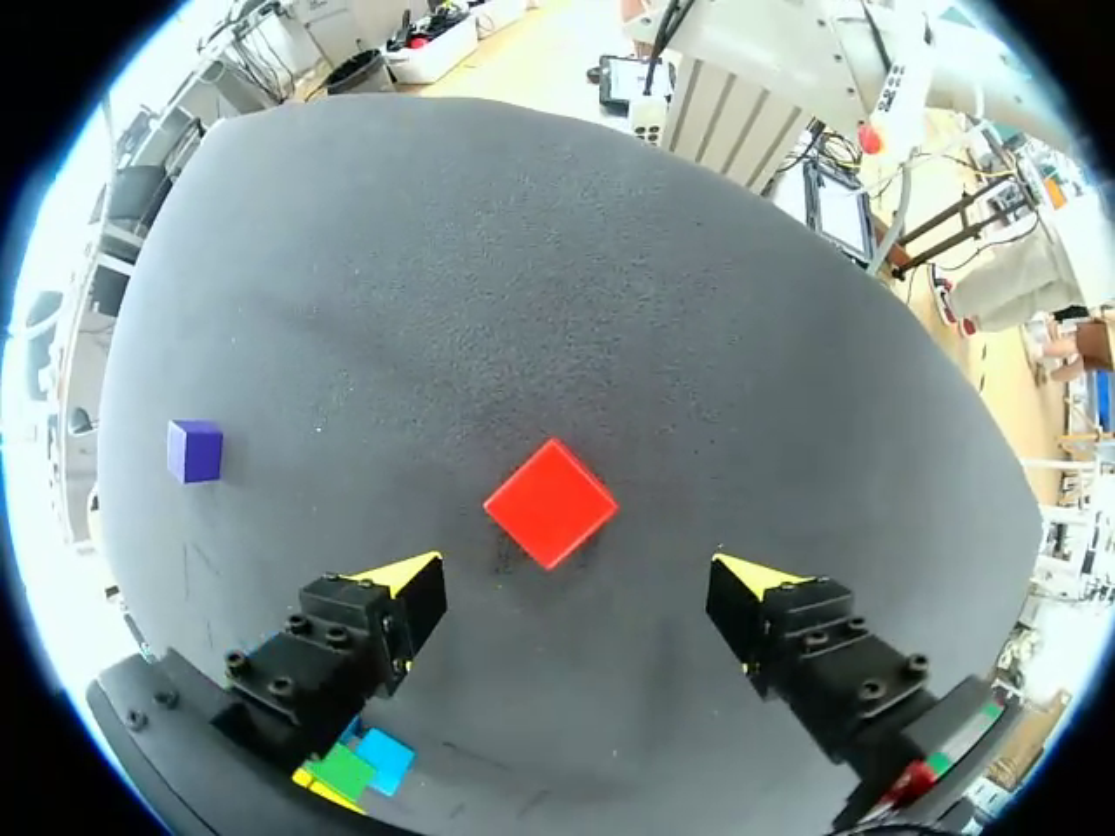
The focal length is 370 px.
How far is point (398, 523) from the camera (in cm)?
13.8
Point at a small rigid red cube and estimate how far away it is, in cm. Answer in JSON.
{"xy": [551, 505], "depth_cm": 10.8}
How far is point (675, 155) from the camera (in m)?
0.140
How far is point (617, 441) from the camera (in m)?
0.137
